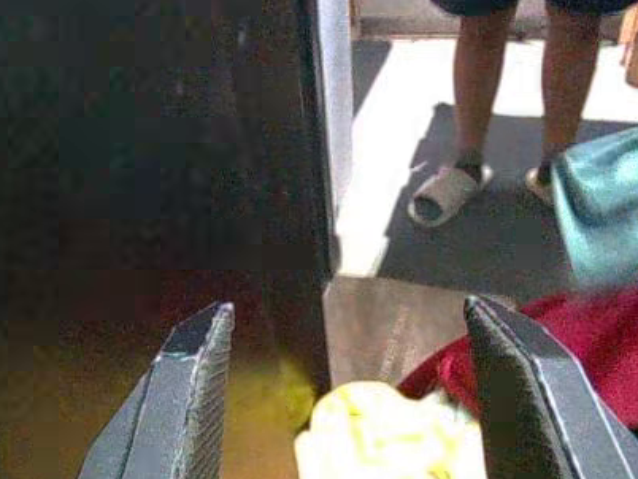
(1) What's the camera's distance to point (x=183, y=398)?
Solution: It's about 78 millimetres away.
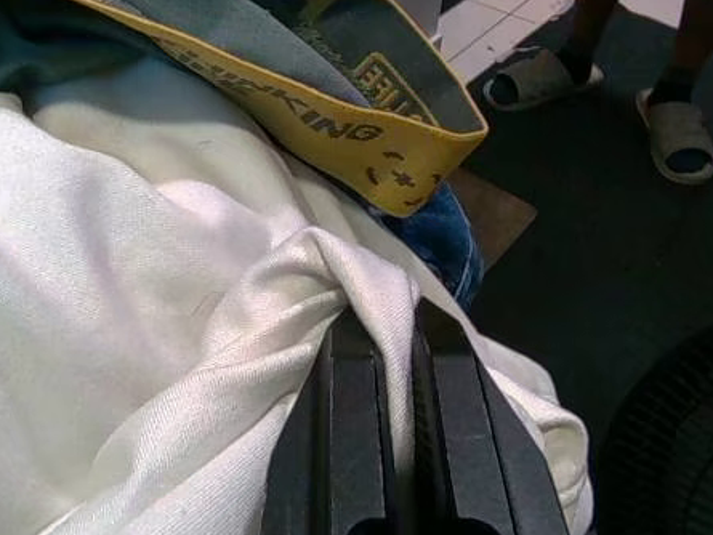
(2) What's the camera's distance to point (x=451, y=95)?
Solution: It's about 163 millimetres away.
